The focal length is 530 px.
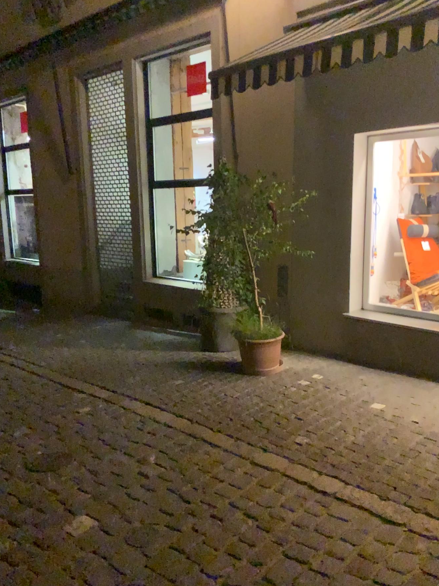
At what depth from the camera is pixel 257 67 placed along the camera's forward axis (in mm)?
4126

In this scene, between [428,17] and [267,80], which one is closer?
[428,17]

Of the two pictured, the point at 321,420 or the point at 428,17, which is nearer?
the point at 428,17

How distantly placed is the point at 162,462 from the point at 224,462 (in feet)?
1.32

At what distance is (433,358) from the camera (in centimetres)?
465

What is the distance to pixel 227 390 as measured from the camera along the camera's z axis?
4623 mm

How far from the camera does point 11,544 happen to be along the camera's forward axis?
2584 millimetres

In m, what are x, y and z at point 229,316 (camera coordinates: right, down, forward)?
(0.10, 0.22, 5.00)

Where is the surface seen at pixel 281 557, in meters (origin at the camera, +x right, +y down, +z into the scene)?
(0.29, 1.23, 2.46)

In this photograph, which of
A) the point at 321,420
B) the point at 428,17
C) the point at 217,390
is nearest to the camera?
the point at 428,17

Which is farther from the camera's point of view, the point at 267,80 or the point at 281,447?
the point at 267,80

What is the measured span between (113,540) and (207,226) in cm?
272

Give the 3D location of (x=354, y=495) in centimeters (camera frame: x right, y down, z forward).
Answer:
(75, 113, 294)

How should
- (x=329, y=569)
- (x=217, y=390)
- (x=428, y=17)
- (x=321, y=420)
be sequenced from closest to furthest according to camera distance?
(x=329, y=569), (x=428, y=17), (x=321, y=420), (x=217, y=390)

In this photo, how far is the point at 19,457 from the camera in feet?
11.5

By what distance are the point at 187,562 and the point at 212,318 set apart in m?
2.74

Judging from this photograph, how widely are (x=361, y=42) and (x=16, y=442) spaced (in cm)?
358

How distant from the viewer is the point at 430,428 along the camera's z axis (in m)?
3.64

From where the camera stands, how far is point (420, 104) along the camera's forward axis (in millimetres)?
4505

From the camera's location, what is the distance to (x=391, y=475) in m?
3.11

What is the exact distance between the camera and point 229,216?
462cm

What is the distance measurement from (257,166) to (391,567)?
11.8 ft

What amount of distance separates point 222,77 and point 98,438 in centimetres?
307
